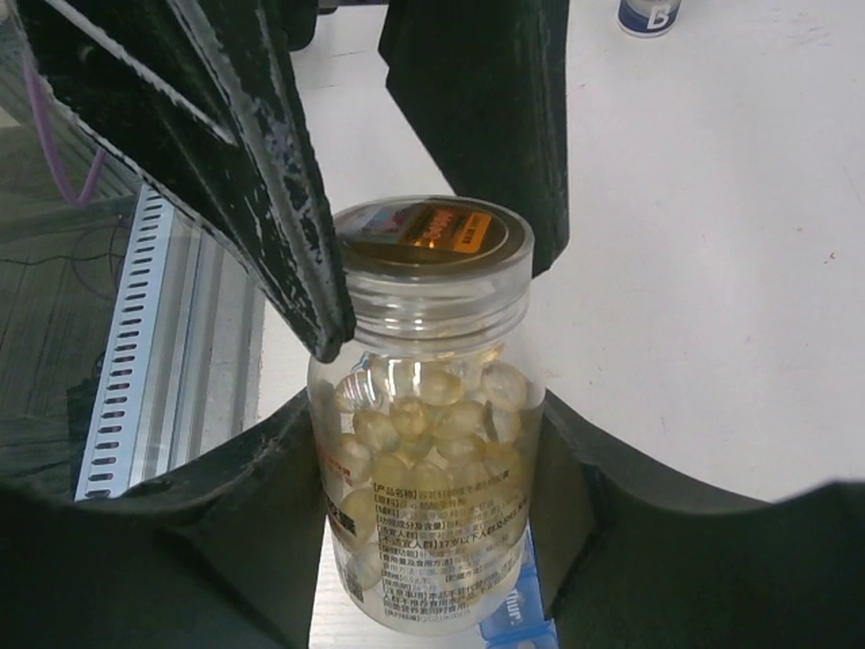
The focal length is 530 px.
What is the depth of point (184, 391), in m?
0.383
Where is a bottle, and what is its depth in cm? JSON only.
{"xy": [427, 404], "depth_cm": 9.5}
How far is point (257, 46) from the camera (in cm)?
6.7
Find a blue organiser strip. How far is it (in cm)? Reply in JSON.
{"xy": [518, 625], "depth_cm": 27.5}
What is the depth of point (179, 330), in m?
0.405
